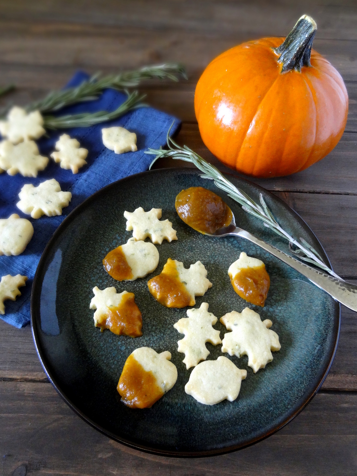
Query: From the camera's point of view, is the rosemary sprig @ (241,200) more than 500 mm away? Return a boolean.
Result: False
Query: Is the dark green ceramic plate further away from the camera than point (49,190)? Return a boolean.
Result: False
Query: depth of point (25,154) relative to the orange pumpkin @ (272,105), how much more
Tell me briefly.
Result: It's 56 mm farther away.
